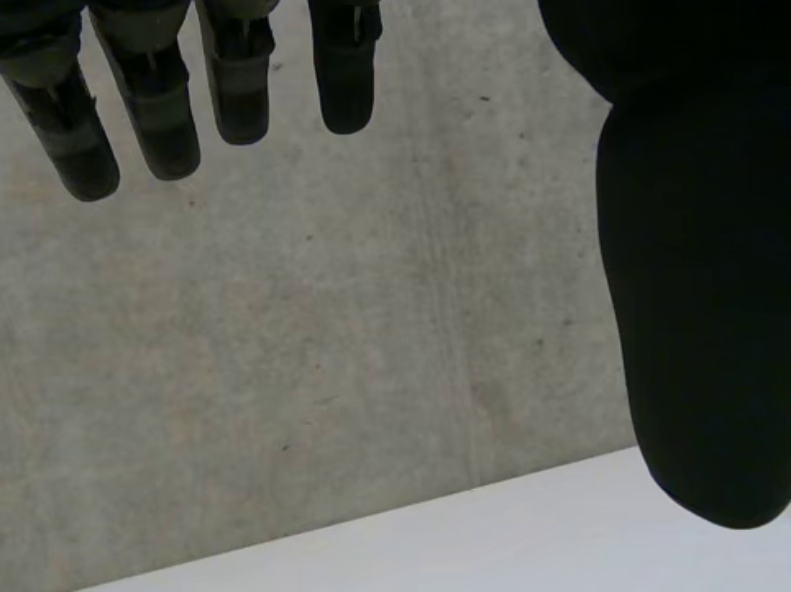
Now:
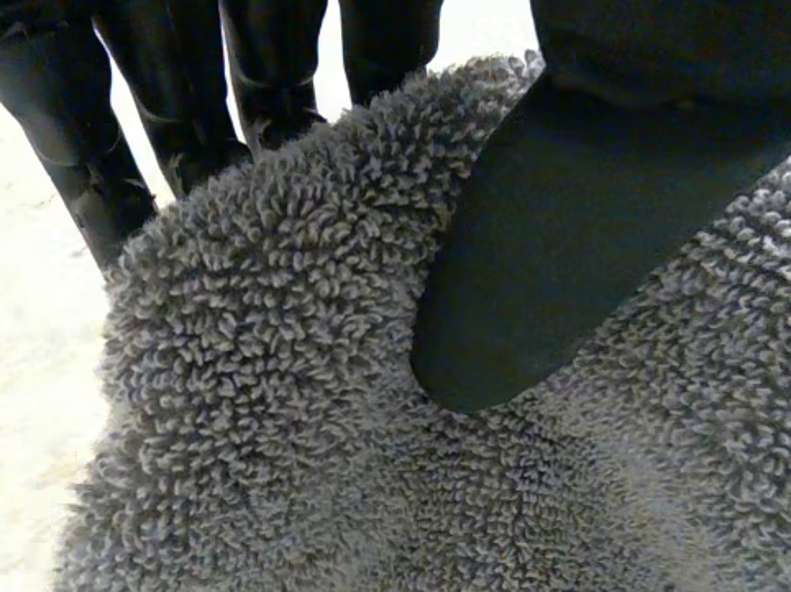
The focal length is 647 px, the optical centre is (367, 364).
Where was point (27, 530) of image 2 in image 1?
[254, 351]
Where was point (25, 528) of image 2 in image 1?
[253, 349]
